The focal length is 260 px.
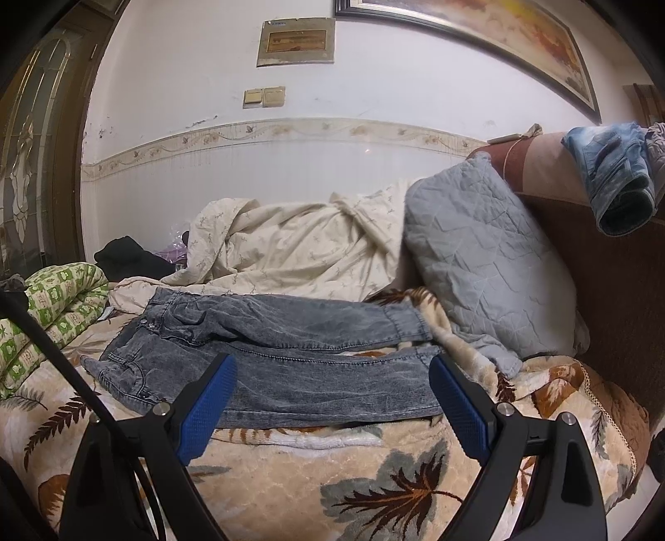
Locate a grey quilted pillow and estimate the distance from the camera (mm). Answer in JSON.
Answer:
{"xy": [485, 259], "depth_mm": 494}

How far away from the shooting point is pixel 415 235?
63.3 cm

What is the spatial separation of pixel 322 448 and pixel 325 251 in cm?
52.7

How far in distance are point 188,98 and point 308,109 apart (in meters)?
0.559

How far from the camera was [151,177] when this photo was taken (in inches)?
33.96

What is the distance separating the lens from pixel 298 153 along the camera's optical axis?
877 mm

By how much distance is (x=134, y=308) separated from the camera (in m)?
0.513

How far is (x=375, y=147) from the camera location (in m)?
0.875

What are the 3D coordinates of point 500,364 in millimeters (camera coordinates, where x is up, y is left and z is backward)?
(-130, -281, -342)

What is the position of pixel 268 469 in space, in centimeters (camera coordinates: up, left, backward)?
(-18.9, 6.5, -20.8)

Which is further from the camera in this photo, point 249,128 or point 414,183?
point 249,128

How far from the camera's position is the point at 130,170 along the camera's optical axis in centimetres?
83.8

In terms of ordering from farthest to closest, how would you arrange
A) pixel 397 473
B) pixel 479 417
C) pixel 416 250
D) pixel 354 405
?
pixel 416 250, pixel 354 405, pixel 397 473, pixel 479 417

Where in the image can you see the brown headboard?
(615, 299)

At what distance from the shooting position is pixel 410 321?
19.17 inches

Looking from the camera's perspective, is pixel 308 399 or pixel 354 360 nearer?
pixel 308 399

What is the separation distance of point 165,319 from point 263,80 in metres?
0.967

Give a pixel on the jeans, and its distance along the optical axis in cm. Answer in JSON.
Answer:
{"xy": [291, 358], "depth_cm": 40.9}

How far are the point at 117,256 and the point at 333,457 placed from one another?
92.0 centimetres

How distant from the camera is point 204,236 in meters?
0.620
